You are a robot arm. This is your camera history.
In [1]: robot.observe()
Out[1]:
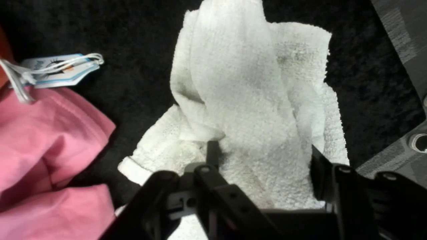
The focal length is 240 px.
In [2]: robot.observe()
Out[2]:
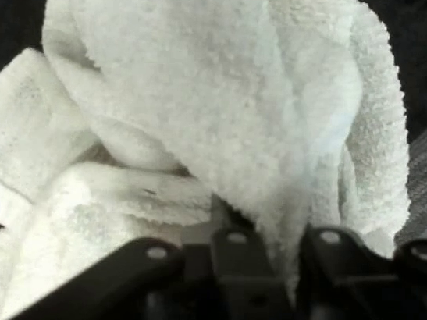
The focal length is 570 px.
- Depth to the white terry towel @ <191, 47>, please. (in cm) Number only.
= 15.0
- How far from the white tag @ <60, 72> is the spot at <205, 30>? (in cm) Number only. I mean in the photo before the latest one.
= 10.3
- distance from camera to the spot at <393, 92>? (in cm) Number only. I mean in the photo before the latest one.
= 20.8
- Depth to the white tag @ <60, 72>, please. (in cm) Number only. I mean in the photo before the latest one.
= 16.6
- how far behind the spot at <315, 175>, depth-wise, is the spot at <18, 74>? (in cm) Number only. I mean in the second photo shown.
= 7.0
